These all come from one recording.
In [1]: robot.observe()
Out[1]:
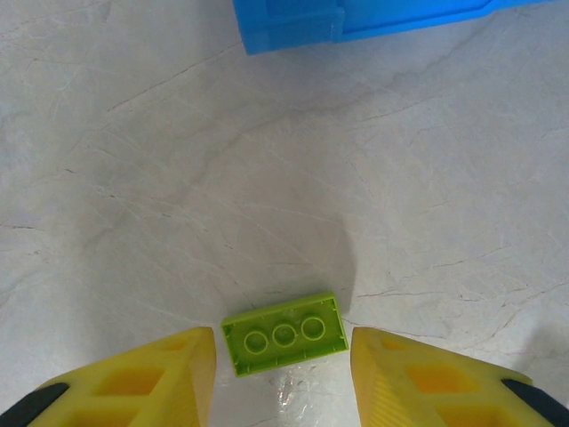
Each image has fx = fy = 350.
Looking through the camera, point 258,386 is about 20.4 cm away.
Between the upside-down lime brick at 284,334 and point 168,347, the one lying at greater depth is the upside-down lime brick at 284,334.
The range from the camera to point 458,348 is 19.9 cm.
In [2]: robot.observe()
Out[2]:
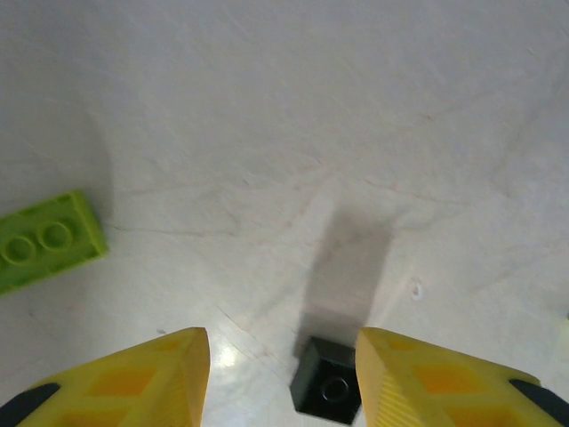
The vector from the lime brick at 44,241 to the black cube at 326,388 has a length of 14.5 cm.
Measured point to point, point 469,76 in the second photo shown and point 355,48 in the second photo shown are 6.2 cm apart.
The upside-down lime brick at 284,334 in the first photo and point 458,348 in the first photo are 10.1 cm apart.
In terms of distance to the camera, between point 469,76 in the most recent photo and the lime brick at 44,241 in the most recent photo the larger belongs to point 469,76 in the most recent photo.
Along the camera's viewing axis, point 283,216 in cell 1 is 19.4 cm out.
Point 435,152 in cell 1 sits 18.9 cm from the camera.
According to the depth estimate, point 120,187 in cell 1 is 19.5 cm from the camera.
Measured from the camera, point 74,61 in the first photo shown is 18.9 cm away.
